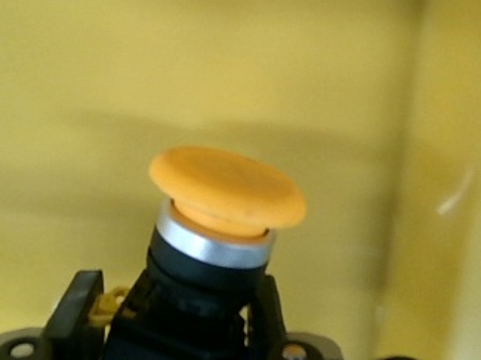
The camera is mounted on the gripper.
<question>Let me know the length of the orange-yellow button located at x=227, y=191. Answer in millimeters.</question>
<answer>39 mm</answer>
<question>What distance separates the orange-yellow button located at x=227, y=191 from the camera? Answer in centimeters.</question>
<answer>13.5 cm</answer>
